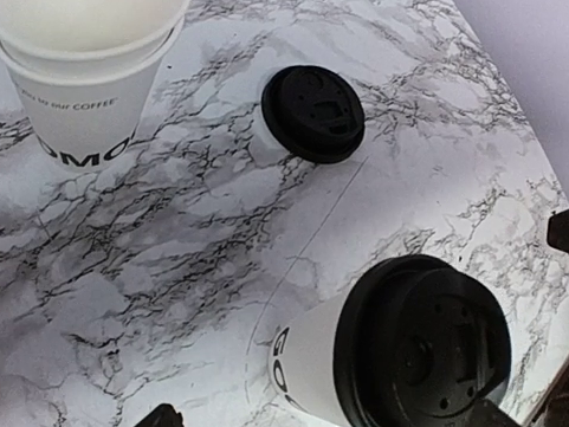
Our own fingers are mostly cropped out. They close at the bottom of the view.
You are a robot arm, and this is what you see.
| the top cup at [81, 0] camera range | 14.8 cm |
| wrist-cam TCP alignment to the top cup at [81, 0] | 11.6 cm to the left, then 12.0 cm up |
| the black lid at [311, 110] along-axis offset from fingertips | 23.7 cm |
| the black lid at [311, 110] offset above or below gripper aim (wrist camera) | 3.9 cm up |
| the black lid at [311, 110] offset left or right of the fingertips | 0.9 cm to the left |
